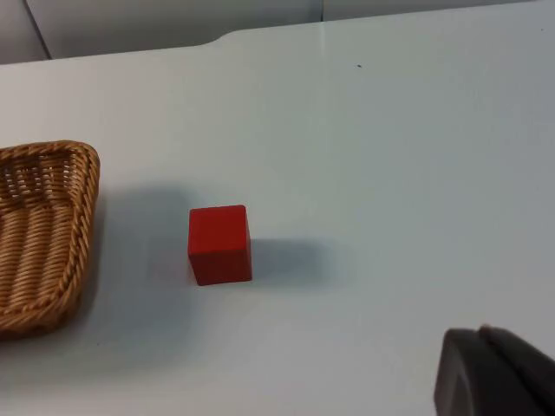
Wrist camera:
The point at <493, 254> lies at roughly forty-seven centimetres from the camera.
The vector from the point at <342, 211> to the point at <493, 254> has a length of fourteen centimetres.
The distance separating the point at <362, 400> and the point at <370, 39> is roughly fifty centimetres.
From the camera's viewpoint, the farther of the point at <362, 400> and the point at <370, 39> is the point at <370, 39>.
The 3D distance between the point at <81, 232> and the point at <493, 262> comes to thirty-six centimetres.
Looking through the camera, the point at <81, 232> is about forty-five centimetres away.
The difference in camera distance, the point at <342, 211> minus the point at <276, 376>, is eleven centimetres.
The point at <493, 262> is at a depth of forty-six centimetres.
